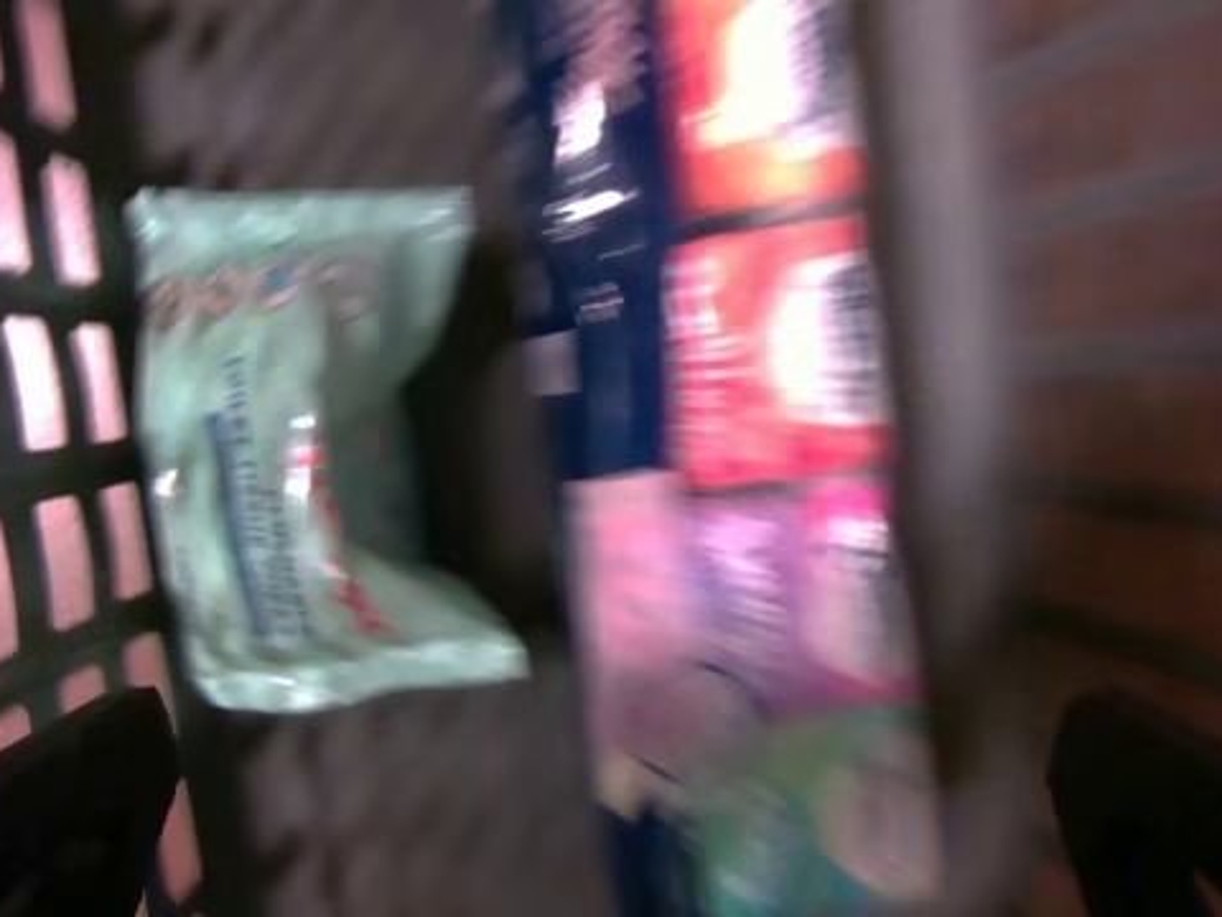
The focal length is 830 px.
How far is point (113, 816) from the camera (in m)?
0.085
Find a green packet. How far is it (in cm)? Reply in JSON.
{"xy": [299, 281], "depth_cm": 17.9}
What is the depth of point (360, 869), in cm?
23.0
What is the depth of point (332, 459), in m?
0.180
